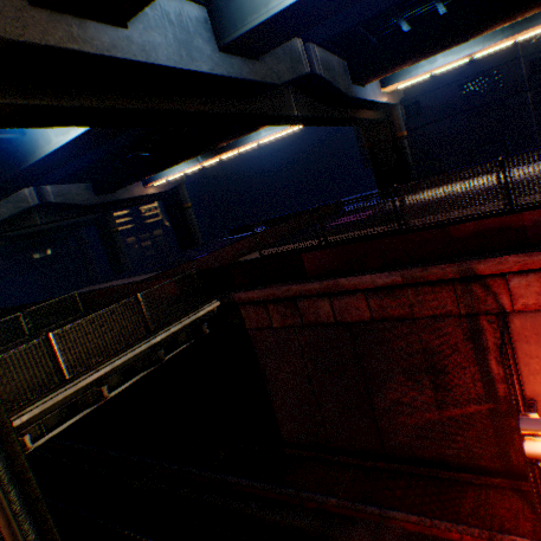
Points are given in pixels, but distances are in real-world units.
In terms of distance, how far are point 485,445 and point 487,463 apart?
0.57m

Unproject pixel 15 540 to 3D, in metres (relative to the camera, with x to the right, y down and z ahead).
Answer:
(-3.89, 4.14, 6.55)

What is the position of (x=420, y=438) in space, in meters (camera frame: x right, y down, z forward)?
(4.53, 4.95, 11.35)

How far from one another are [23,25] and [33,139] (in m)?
13.1

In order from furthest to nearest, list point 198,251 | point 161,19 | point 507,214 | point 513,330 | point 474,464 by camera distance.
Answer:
1. point 198,251
2. point 474,464
3. point 161,19
4. point 513,330
5. point 507,214

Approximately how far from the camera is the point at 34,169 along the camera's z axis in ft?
66.7

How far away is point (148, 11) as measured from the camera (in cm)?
941

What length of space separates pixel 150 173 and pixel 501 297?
29.5m

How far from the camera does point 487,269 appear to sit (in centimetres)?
858

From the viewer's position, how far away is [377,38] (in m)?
18.5

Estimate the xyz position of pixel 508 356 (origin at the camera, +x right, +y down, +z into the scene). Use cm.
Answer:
(524, 187, 807)

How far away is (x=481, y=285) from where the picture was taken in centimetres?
892

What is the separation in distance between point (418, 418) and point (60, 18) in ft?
43.4

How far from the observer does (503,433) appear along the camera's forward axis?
9.90m

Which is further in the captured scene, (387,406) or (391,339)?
(387,406)

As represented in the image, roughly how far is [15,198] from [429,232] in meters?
32.3

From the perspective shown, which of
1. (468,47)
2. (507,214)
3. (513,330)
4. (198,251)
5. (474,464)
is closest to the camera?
(507,214)

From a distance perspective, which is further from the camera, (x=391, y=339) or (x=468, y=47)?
(x=468, y=47)

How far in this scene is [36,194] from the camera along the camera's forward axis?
32025 mm

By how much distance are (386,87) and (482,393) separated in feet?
69.2

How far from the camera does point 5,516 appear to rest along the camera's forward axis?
6471mm

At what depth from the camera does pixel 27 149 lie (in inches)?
744
